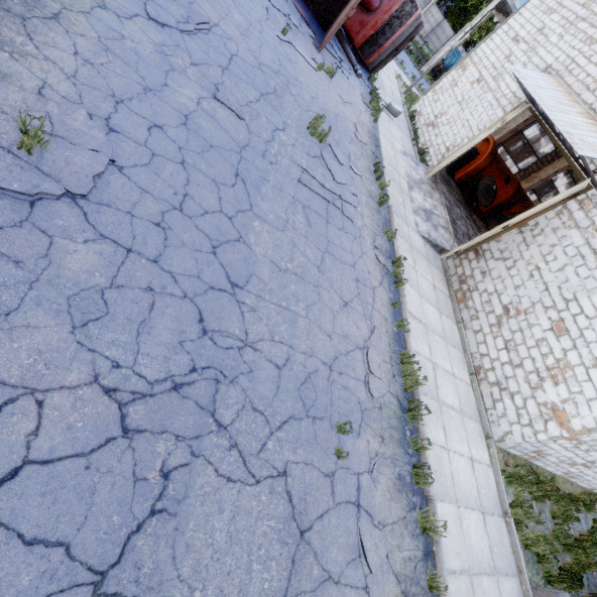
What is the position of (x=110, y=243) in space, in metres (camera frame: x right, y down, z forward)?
(-2.21, -0.64, 3.75)

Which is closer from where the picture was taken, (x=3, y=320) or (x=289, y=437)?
(x=3, y=320)

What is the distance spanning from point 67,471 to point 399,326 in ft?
21.2

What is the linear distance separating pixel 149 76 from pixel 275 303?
4.39 meters

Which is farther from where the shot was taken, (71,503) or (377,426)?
(377,426)

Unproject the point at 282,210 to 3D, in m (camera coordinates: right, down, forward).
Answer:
(-0.32, -1.74, 6.40)

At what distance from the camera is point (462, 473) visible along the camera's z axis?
6784 millimetres

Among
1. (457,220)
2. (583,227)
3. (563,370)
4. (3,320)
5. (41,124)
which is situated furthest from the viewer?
(457,220)

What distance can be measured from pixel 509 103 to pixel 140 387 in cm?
1685

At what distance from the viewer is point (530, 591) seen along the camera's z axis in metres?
6.39

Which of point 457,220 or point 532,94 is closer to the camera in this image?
point 532,94

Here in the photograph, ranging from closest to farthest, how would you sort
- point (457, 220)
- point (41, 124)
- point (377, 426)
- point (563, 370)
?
point (41, 124) → point (377, 426) → point (563, 370) → point (457, 220)

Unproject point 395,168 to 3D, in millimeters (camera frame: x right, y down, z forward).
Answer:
(3800, -5075, 12767)

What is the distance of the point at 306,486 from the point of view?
4.15m

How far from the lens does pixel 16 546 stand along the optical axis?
7.62 feet

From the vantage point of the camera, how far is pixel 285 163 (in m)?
7.24

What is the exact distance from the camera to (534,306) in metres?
9.14

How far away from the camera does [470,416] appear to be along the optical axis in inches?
320

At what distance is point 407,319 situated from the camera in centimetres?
776

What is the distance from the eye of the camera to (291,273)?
5.76m

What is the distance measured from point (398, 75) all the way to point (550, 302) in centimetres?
1905

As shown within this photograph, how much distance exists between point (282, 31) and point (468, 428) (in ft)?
42.2

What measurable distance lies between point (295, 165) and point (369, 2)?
11.6 metres
